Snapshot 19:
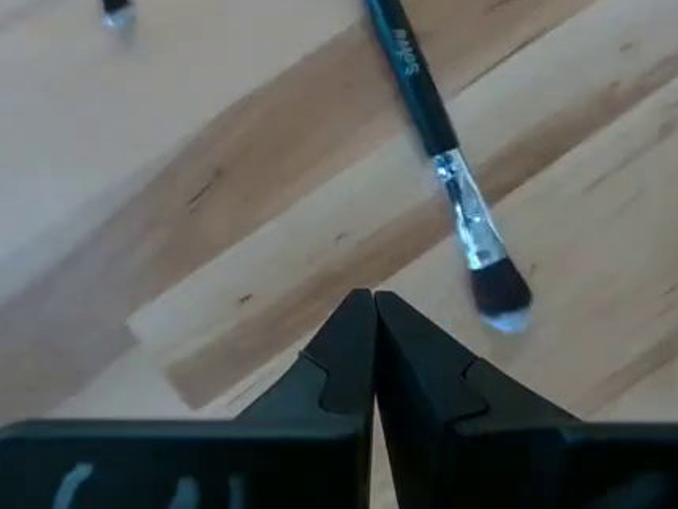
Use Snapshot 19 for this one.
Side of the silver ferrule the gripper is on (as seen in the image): left
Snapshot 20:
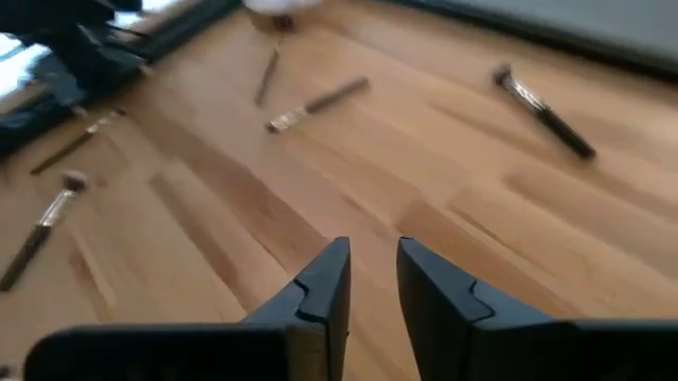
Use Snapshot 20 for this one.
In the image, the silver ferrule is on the left.
